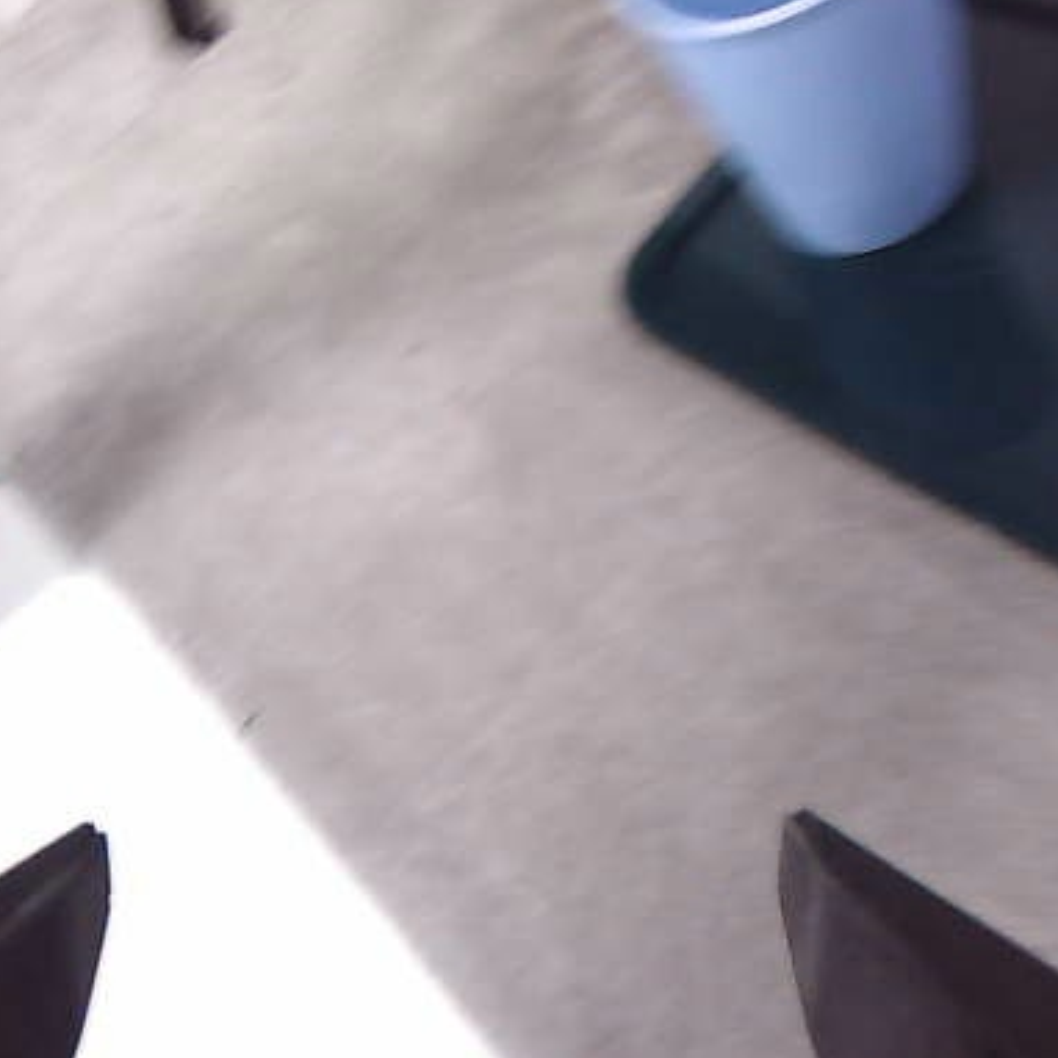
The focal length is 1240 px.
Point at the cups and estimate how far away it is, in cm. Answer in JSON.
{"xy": [810, 51], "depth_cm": 31.0}
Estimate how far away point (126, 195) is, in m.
0.62
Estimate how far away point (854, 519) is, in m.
0.35
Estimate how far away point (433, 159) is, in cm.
51.7
